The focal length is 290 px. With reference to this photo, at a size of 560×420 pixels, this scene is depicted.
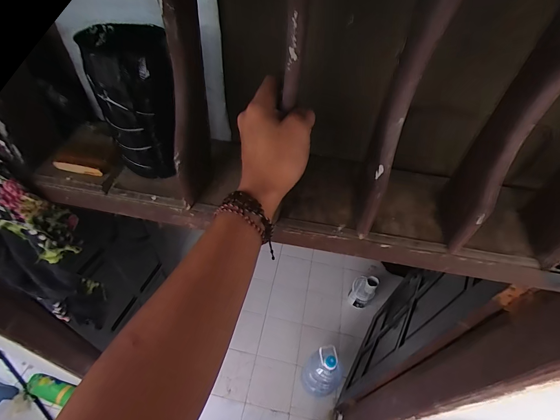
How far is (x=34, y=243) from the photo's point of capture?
16.08 inches

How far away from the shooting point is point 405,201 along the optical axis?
37.7 cm

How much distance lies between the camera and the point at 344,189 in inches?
15.17

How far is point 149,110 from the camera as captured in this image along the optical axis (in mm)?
324

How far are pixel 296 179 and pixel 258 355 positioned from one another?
204.6 cm

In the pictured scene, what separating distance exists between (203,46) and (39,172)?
0.873 feet

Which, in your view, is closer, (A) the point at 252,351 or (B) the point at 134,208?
(B) the point at 134,208

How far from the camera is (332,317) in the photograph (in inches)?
89.06

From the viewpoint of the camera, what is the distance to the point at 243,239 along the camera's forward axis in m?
0.230

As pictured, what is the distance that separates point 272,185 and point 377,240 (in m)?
0.160

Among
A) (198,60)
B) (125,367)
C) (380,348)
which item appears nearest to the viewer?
(125,367)

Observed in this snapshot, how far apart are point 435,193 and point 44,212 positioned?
20.29 inches

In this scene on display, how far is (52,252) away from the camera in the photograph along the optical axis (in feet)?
1.326

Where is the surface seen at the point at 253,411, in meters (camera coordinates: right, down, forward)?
(-0.169, 1.269, 1.844)

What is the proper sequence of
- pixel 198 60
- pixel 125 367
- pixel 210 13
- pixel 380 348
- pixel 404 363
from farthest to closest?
1. pixel 380 348
2. pixel 404 363
3. pixel 210 13
4. pixel 198 60
5. pixel 125 367

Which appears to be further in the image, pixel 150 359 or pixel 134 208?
pixel 134 208

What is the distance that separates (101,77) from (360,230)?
313mm

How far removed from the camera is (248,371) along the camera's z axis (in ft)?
6.662

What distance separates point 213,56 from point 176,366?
1.089ft

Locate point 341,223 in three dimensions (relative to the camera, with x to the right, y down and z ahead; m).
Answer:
(0.075, 0.016, 0.355)

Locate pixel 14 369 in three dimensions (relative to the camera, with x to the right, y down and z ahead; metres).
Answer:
(-1.781, 1.068, 1.968)

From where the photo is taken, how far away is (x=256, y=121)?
0.870 feet

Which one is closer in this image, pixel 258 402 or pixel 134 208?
pixel 134 208
